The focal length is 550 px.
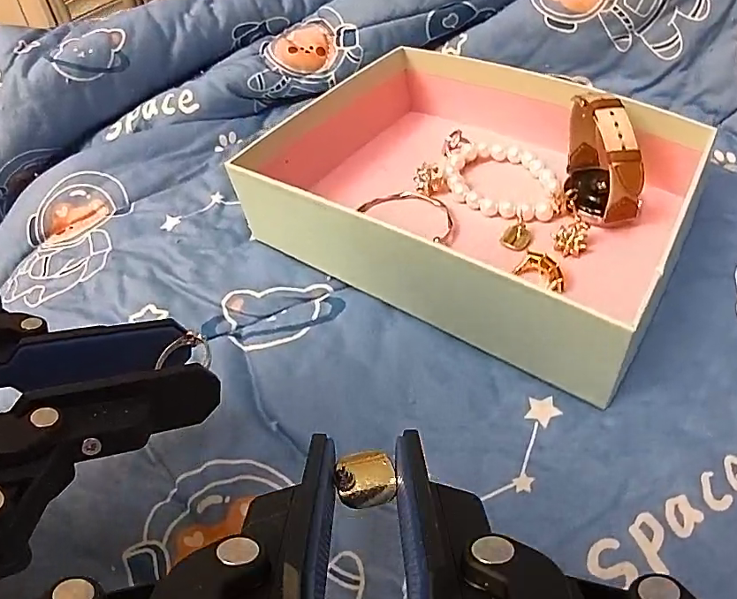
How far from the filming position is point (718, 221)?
241 millimetres

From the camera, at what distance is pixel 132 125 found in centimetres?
34.9

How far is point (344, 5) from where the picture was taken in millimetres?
346

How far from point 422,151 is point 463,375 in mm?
162

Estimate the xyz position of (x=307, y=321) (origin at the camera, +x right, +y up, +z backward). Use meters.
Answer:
(-0.027, -0.010, -0.242)

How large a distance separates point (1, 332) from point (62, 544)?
100 millimetres

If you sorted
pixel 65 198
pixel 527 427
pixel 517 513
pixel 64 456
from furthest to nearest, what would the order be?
pixel 65 198, pixel 527 427, pixel 517 513, pixel 64 456

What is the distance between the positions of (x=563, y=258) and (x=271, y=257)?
14.5cm

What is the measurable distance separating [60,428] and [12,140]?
318 mm

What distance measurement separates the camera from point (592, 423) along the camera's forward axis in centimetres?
18.5

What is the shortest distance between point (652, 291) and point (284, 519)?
141 millimetres

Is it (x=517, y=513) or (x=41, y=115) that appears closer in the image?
(x=517, y=513)

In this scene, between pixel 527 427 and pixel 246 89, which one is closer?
pixel 527 427

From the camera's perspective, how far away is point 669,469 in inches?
6.51

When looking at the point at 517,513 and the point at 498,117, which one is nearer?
the point at 517,513

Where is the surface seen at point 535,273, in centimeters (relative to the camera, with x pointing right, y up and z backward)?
(7.6, 1.2, -24.1)

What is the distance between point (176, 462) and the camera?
0.200 metres

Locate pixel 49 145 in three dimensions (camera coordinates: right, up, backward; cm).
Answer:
(-23.5, 11.5, -34.0)

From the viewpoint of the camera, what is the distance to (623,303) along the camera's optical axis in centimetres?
22.2

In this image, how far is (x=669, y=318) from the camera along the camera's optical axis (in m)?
0.209

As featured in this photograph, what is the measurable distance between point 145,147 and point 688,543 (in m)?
0.370

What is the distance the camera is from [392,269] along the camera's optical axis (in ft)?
0.719

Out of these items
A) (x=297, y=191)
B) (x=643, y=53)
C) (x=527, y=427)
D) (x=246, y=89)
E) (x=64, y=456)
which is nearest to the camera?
(x=64, y=456)
